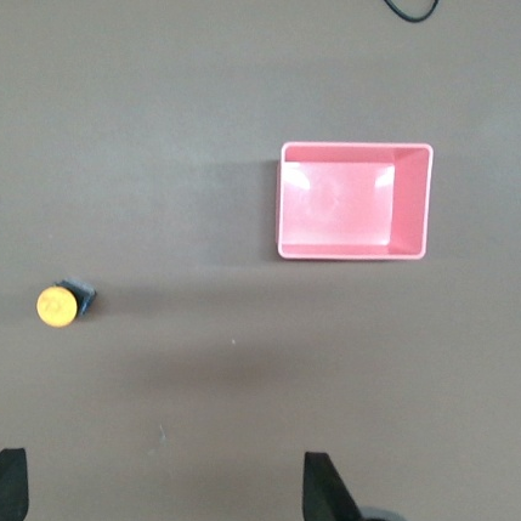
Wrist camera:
Along the gripper's forward direction, how far do the fingertips have left to the yellow button near [56, 304]?
A. 0.30 m
B. 0.14 m
-> A
Camera frame question: should the TCP go up or down to point at the yellow button near [56, 304]?
A. up
B. down
-> A
Right or left: which way to slide the gripper toward the yellow button near [56, 304]?
A. left
B. right
-> A
